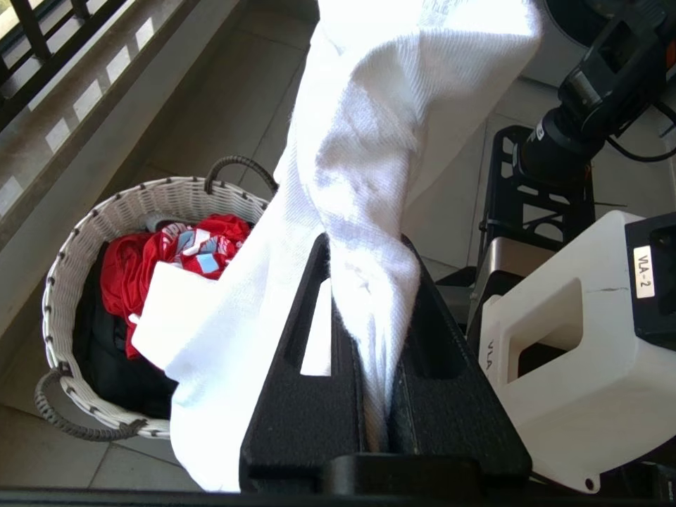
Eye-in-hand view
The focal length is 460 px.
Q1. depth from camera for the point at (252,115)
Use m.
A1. I'd estimate 1.24 m.

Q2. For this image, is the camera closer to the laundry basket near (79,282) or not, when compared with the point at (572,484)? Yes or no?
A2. No.

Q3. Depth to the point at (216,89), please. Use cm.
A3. The camera is 127 cm from the point at (216,89).

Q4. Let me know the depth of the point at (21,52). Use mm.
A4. Looks like 791 mm.

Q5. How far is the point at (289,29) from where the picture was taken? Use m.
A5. The camera is 1.45 m from the point at (289,29).

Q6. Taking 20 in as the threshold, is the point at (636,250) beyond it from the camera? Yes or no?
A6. No.

